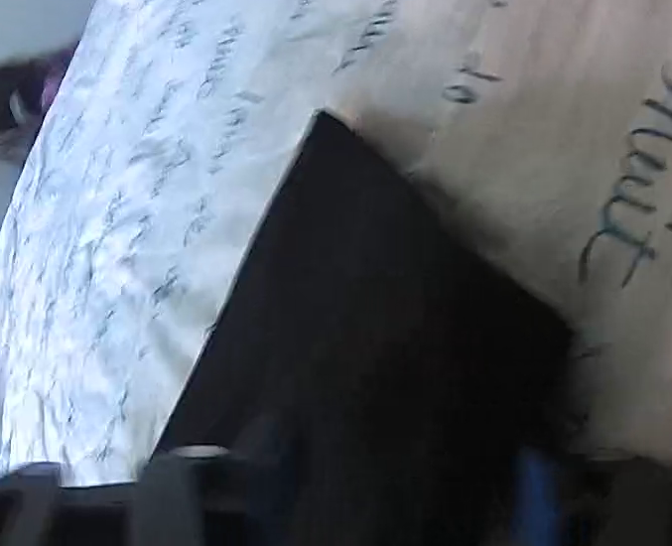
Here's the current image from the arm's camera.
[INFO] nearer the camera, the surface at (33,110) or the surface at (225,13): The surface at (225,13)
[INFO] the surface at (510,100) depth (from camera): 0.161 metres
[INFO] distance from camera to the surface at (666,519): 0.075 metres
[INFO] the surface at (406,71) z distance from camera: 0.201 metres
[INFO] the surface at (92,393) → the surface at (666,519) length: 0.331 metres
